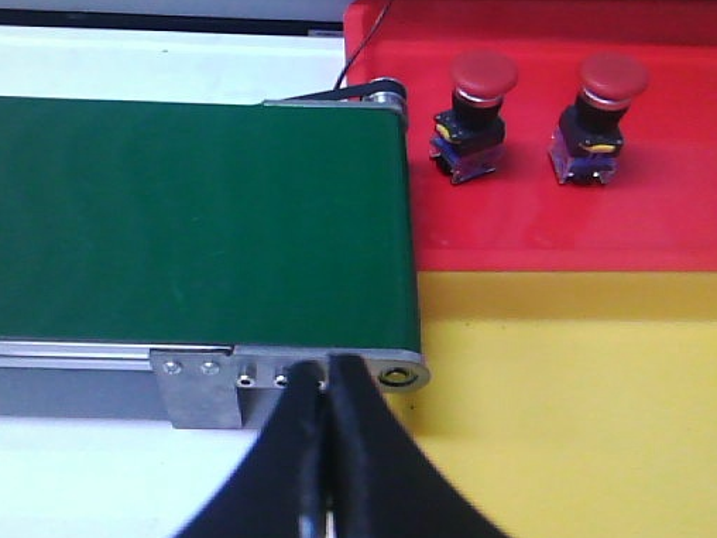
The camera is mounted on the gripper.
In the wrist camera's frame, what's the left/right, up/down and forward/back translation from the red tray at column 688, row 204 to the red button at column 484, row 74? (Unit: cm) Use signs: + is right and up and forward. (-13.2, 7.0, -4.2)
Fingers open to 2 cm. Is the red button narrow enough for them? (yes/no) No.
